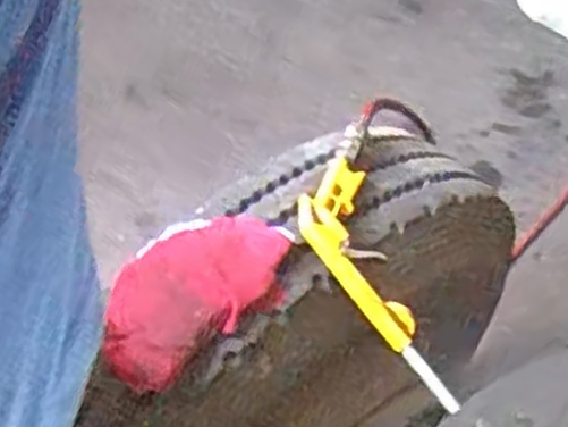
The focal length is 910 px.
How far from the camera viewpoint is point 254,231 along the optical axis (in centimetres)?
79.9

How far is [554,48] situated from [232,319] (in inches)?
57.34

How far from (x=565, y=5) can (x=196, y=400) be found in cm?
54.5

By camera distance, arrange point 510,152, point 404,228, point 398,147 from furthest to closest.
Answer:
1. point 510,152
2. point 398,147
3. point 404,228

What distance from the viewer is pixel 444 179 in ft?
3.050

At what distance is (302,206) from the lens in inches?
31.42

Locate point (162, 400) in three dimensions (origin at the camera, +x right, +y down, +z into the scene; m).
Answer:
(-0.101, 0.155, 0.748)

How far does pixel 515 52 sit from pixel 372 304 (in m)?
1.461

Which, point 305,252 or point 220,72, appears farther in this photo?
point 220,72

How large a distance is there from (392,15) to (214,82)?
0.433 meters

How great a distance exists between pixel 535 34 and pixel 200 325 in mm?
1529

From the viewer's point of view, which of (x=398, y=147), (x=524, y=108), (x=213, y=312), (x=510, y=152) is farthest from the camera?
(x=524, y=108)

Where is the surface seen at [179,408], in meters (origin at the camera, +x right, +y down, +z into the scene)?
(-0.086, 0.161, 0.747)

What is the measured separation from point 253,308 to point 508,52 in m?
1.501

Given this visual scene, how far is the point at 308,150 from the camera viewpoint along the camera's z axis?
35.23 inches

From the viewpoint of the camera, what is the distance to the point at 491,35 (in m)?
2.131

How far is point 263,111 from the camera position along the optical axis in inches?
79.31

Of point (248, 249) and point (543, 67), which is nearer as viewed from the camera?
point (248, 249)

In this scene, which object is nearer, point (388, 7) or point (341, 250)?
point (341, 250)

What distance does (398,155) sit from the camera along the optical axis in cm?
93.8

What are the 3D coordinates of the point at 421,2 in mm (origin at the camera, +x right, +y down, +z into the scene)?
(328, -505, 2219)

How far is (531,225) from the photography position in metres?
1.657

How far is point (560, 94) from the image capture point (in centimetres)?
192.8
